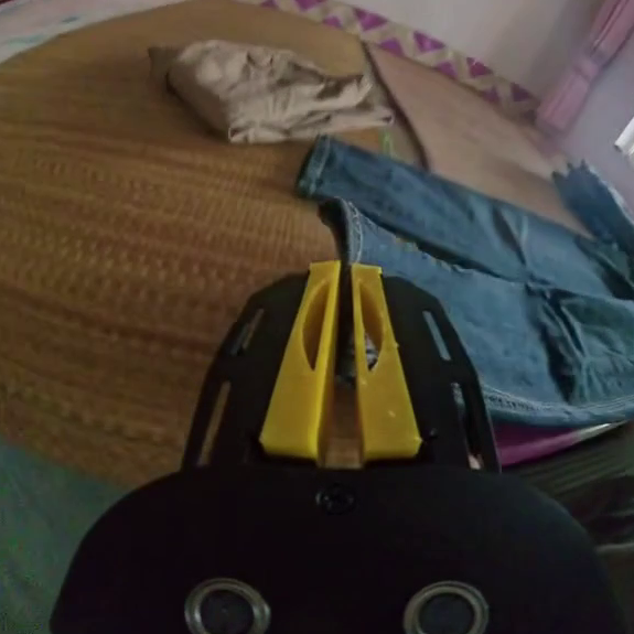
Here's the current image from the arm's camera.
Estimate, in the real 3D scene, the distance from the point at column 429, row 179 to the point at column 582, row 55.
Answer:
Just about 213.5 centimetres.
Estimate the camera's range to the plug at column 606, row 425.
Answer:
I don't see a plug.
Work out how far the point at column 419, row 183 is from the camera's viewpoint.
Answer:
Depth: 49.3 centimetres.
